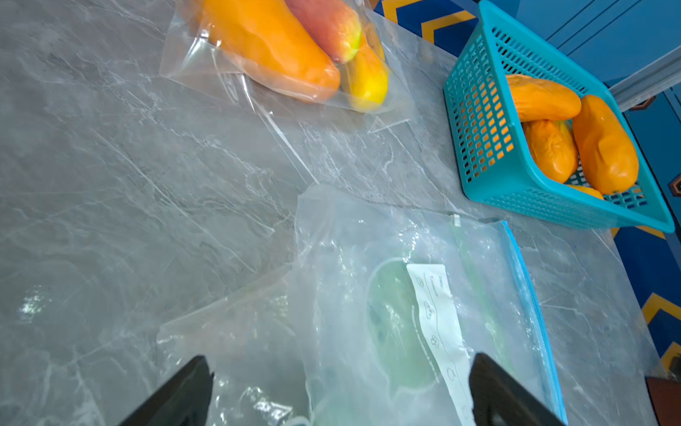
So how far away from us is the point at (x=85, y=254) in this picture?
18.4 centimetres

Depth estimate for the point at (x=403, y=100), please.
39.1 centimetres

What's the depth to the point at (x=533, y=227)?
43.4 centimetres

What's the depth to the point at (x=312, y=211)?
26.9 centimetres

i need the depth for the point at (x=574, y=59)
56.3 centimetres

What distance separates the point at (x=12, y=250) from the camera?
17.0 centimetres

